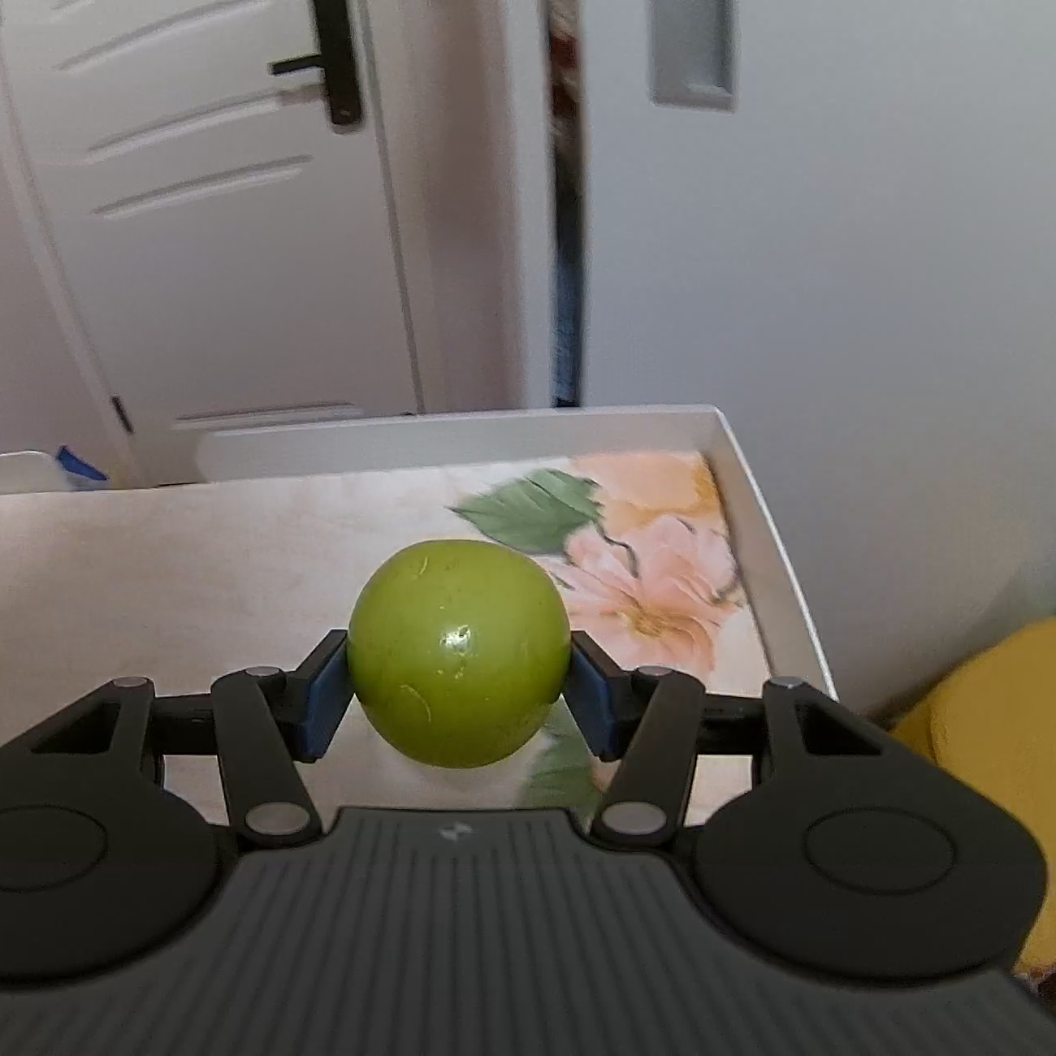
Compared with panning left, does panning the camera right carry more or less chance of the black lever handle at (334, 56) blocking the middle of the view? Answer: less
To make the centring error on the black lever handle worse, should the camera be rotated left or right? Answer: right
